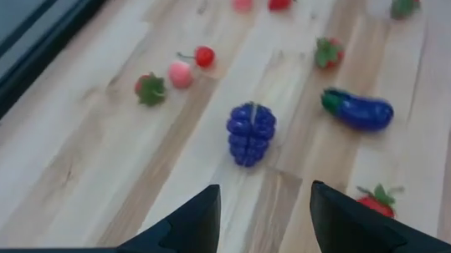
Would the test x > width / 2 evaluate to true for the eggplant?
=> yes
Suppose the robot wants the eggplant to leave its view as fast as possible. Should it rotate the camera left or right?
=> left
